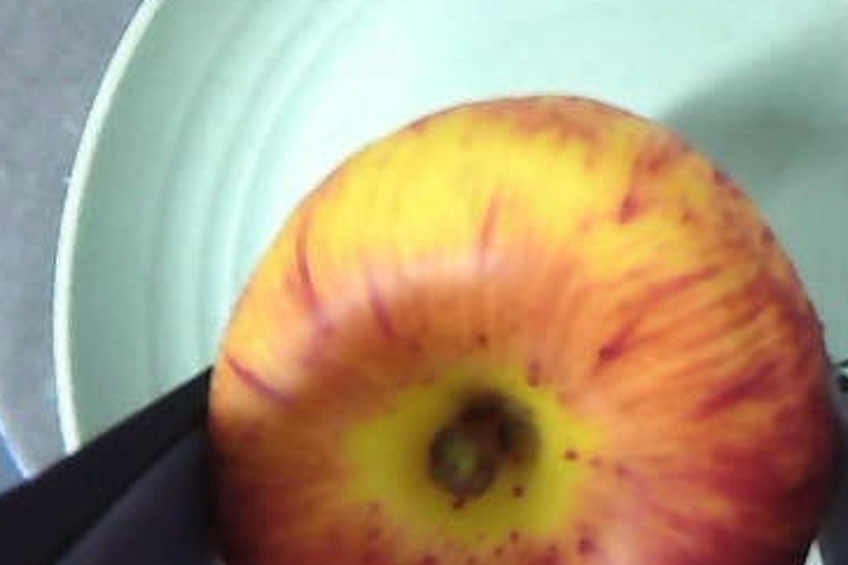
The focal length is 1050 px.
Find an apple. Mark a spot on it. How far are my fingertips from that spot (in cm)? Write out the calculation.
Where the fingertips would meet: at (526, 389), depth ≈ 13.4 cm
Apple: at (522, 421), depth ≈ 10.4 cm
Ahead = object depth − fingertip depth = 10.4 − 13.4 = -3.0 cm
Right of the fingertips ≈ 0.0 cm
Down from the fingertips ≈ -0.2 cm
Straight-line distance = √(ahead² + right² + down²) = √((-3.0)² + 0.0² + (-0.2)²) = 3.0 cm
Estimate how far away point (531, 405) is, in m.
0.103
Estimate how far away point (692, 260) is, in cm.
10.0
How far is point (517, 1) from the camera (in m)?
0.198
